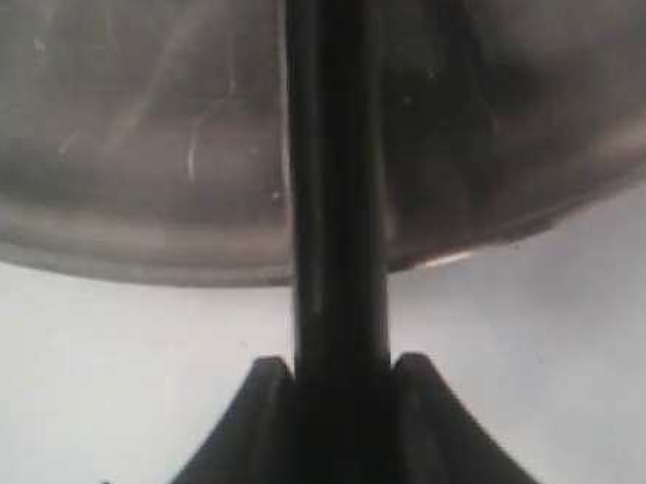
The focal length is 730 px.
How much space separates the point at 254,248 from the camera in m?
0.13

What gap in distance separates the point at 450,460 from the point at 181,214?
70 mm

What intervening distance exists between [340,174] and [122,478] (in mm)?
104

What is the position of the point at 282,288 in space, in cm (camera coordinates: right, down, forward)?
(-0.8, 0.9, 14.2)

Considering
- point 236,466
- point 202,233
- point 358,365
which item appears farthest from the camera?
point 202,233

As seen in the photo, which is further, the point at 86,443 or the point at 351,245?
the point at 86,443

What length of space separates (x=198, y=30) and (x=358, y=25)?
0.03 metres

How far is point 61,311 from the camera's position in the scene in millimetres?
147

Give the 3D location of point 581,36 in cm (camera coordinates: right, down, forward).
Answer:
(4.0, -3.2, 11.5)

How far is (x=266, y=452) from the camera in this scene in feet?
0.28

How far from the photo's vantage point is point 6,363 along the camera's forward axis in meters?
0.15

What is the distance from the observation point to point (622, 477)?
163mm

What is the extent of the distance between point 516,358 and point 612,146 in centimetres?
4.8

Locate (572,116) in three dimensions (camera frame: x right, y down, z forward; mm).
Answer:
(41, -21, 121)

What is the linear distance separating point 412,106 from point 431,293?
0.04m

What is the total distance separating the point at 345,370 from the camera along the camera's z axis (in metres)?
0.10

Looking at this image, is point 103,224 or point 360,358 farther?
point 103,224

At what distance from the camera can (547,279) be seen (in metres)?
0.14

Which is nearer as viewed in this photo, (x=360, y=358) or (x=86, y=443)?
(x=360, y=358)

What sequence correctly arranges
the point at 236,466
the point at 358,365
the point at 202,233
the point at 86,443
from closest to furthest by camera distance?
the point at 236,466 → the point at 358,365 → the point at 202,233 → the point at 86,443

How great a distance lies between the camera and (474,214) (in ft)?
0.42

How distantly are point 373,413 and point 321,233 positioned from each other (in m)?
0.03

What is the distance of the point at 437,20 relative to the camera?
0.377 feet
